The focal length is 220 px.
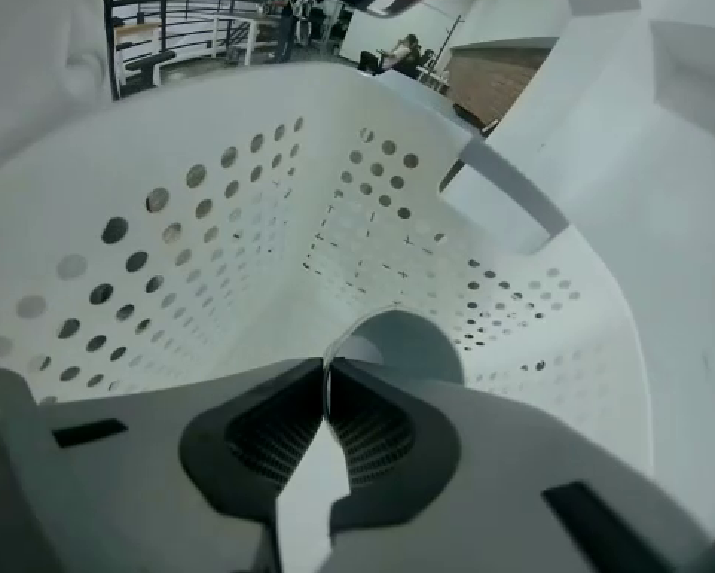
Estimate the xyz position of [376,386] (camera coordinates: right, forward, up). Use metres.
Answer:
(0.008, 0.086, -0.039)

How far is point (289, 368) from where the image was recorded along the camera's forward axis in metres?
0.10

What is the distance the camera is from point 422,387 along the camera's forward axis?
0.08 meters

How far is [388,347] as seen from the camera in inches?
5.94

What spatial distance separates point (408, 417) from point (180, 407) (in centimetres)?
7.0

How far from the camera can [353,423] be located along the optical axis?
9.6 centimetres

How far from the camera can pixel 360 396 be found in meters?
0.09

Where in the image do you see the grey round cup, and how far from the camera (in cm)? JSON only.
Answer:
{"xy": [413, 344], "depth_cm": 14.5}

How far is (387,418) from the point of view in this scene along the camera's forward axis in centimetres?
7.6

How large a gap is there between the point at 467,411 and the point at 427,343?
3.08 inches

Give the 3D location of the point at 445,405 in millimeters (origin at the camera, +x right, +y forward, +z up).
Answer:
(29, 69, -39)

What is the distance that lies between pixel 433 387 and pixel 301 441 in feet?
0.22

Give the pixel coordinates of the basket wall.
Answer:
(185, 243)

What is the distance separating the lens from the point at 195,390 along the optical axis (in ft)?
0.21

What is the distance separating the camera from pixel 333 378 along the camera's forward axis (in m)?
0.10
